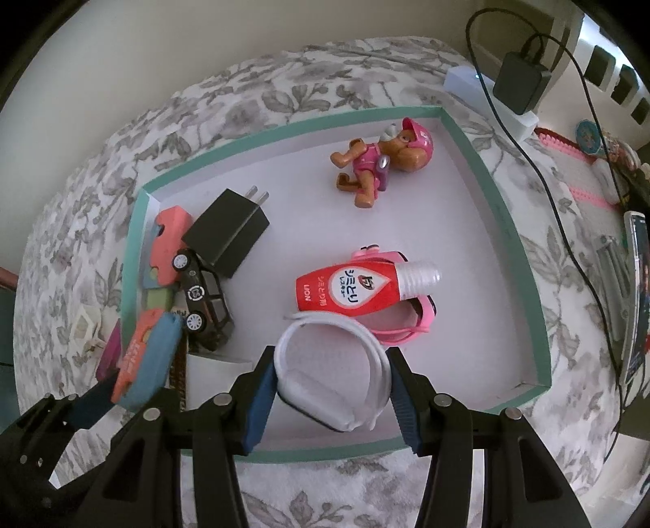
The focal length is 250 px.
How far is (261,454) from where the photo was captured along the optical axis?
12.6 cm

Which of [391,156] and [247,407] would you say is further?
[391,156]

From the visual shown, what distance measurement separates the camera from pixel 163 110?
271 millimetres

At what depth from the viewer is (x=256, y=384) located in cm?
8.9

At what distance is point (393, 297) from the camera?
0.397ft

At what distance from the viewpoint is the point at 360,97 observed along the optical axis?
20.9 centimetres

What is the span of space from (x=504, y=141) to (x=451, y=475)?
0.928ft

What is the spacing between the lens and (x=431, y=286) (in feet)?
0.391

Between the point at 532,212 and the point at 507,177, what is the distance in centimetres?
3.9

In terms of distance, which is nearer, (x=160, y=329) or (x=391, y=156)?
(x=160, y=329)

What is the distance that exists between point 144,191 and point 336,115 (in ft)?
0.634

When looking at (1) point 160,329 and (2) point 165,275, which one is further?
(2) point 165,275

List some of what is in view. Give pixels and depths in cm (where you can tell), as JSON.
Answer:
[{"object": "red bottle", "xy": [349, 291], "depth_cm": 12.2}, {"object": "white band", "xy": [331, 366]}]

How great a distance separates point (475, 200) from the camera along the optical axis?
0.532 feet

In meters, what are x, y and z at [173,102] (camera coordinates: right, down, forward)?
(-0.261, -0.307, 0.271)

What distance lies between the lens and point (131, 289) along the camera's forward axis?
16.3 cm

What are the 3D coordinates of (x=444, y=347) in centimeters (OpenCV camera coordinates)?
(7.3, 3.9, 14.3)
